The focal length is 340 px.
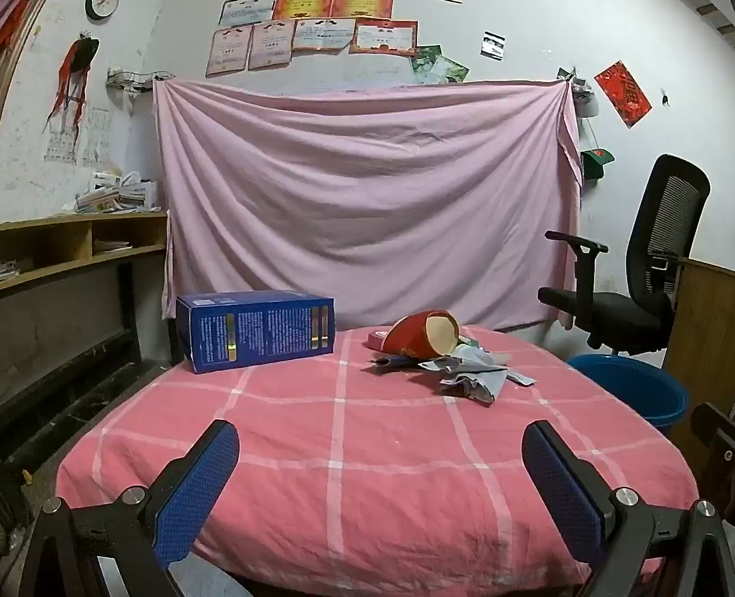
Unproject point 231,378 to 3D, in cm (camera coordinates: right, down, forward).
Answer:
(-14.6, 8.3, 33.2)

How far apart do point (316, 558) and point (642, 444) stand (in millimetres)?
279

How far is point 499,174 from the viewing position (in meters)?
1.230

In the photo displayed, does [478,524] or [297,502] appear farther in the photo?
[297,502]

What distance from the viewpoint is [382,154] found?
1.181 meters

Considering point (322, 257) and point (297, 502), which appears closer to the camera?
point (297, 502)

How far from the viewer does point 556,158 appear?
1.206 m

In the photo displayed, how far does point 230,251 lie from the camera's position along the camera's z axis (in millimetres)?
1222

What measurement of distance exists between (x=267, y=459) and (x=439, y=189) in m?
1.187

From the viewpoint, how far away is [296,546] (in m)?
0.156

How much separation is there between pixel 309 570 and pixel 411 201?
1.210 metres

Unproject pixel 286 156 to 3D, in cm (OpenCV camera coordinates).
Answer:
(-30.7, -54.1, 117.8)

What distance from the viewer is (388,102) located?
115.2 centimetres

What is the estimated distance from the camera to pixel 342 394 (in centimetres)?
32.1

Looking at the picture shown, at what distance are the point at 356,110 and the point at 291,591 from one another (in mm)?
1357

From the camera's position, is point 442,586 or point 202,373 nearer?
point 442,586

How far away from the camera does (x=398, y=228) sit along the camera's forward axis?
1.262 meters

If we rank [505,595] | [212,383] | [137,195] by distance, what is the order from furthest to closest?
[137,195]
[212,383]
[505,595]

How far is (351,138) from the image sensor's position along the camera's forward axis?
3.846ft

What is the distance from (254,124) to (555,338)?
1.580 metres

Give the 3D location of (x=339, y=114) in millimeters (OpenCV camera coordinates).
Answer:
(-111, -711, 1160)

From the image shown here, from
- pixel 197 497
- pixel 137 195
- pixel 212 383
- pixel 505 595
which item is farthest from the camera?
pixel 137 195

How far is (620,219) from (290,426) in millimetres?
1693
